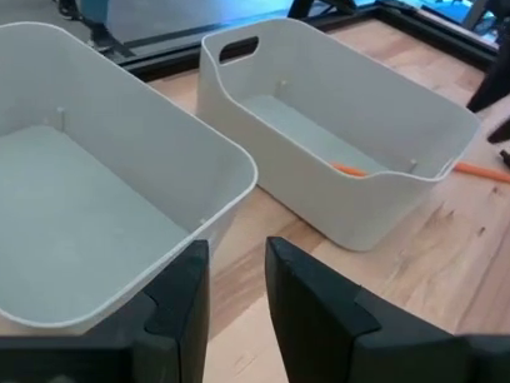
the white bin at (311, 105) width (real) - 18.6 centimetres
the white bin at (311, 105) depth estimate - 39.2 centimetres
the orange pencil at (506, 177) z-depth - 40.5 centimetres
